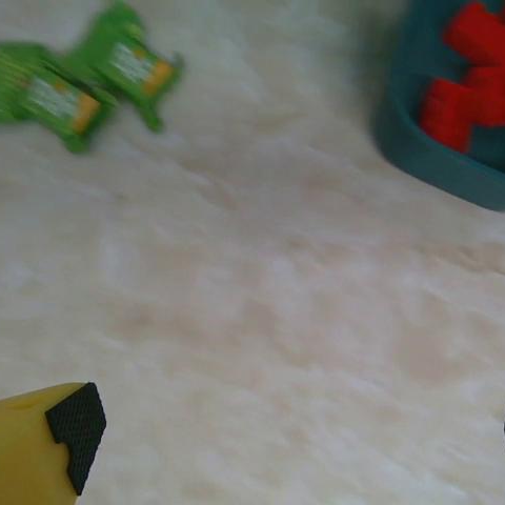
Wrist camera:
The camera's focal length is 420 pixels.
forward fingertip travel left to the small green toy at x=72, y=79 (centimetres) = 23
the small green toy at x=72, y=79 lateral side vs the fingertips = left
